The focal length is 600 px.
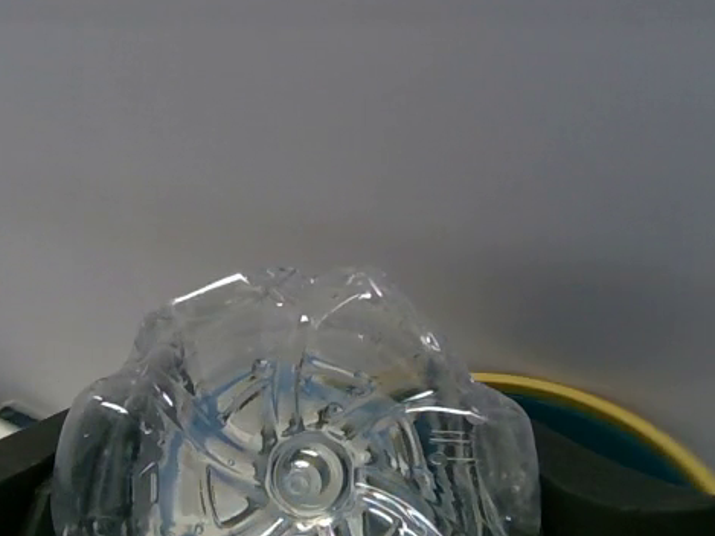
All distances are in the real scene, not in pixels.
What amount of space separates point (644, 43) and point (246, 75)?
241 millimetres

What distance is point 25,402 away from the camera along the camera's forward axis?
0.769 meters

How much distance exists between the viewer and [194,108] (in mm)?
440

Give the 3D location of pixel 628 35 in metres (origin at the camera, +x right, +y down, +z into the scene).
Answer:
(0.134, -0.114, 0.307)

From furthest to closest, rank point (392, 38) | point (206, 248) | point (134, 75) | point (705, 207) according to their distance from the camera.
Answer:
point (206, 248)
point (134, 75)
point (392, 38)
point (705, 207)

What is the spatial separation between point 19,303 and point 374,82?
1.698ft

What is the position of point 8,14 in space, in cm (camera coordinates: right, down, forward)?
(-28.3, -20.5, 47.9)

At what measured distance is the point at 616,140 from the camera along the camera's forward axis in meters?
0.329

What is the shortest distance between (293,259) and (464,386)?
34.8cm

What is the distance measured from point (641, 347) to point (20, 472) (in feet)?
1.205

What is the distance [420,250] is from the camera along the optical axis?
409mm

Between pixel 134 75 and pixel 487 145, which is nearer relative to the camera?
pixel 487 145

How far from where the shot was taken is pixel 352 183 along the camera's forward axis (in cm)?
40.9

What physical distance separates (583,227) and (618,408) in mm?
111

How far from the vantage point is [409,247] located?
41.1cm

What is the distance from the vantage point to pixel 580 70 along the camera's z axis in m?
0.323

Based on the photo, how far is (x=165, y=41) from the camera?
426 millimetres

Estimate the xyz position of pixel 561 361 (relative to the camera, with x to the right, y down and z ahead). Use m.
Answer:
(0.134, 0.062, 0.397)

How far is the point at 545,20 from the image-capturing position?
321 millimetres

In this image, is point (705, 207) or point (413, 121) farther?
point (413, 121)

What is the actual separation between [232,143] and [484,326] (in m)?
0.222

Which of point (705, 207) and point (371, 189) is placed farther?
point (371, 189)

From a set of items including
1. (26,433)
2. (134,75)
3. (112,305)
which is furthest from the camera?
(112,305)
